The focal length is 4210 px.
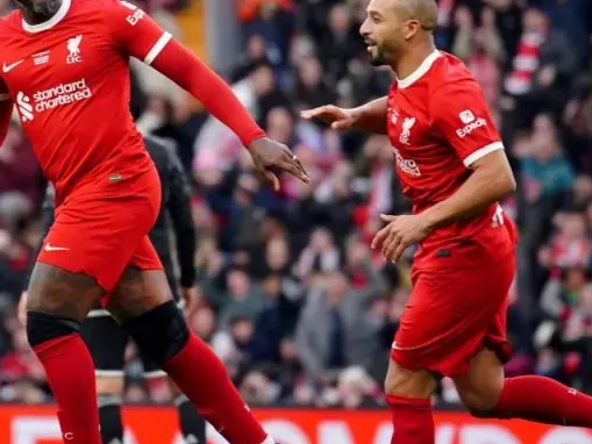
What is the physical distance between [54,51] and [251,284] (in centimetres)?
1832

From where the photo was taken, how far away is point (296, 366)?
35424 mm

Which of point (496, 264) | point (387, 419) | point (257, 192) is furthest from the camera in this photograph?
point (257, 192)

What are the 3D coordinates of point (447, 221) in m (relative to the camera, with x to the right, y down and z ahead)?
(0.64, 0.00, 17.82)

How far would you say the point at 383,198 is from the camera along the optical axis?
124 ft

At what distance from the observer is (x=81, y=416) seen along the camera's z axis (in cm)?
1861

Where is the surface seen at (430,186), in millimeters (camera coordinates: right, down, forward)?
(597, -157, 18661)

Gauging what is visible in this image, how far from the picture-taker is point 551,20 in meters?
40.4

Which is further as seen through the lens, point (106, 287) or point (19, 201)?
point (19, 201)

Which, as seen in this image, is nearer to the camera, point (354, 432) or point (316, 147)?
point (354, 432)

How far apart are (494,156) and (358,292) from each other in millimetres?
17745

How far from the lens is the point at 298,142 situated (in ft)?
130

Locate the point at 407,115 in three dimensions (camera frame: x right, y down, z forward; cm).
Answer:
(49, -47, 1850)

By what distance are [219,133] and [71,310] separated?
2167 cm

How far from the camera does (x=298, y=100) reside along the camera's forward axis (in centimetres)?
4026

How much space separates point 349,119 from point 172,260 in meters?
5.16

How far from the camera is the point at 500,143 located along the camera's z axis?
18.0m

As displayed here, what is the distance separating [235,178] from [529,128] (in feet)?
9.92

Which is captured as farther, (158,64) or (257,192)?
(257,192)

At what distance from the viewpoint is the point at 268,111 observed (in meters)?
39.8

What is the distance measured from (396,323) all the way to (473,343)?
16.4 metres

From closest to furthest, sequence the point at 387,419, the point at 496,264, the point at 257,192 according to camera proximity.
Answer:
the point at 496,264 → the point at 387,419 → the point at 257,192

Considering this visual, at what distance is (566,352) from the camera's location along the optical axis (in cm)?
3316
